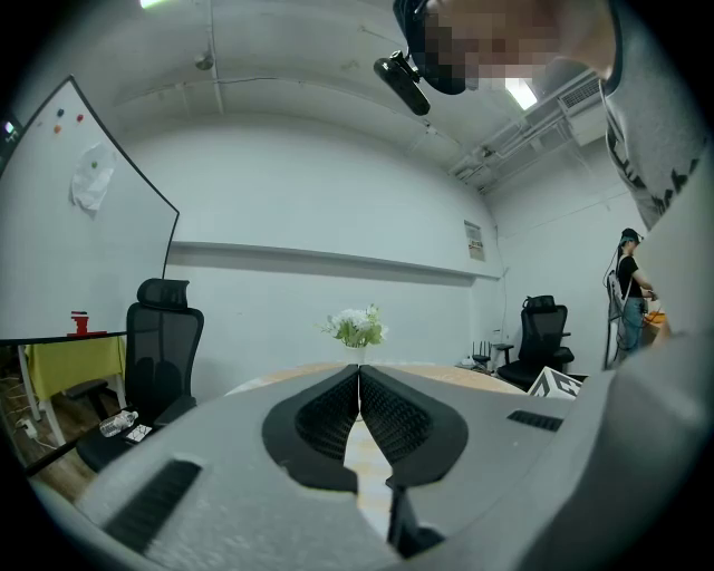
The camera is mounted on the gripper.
If I drew a straight line from the surface at [271, 203] to the surface at [465, 161], how long would it be? Answer in cm. Answer: 250.9
What is the depth value of the surface at [480, 374]? Answer in cm. Answer: 57.0
Guess how far the surface at [325, 339] is from the lens. Answer in cm. Answer: 131.4
Find the distance between the surface at [271, 203] and the camera. Answer in cm. Answer: 118.5
Checking: how far is the surface at [258, 216] from the surface at [480, 374]? Answer in cm. Answer: 167.3
Say which is nearer to the lens: the surface at [451, 225] or the surface at [258, 216]. Answer: surface at [258, 216]
Find the distance between the surface at [465, 161] and the camera. Answer in cm. Answer: 178.2
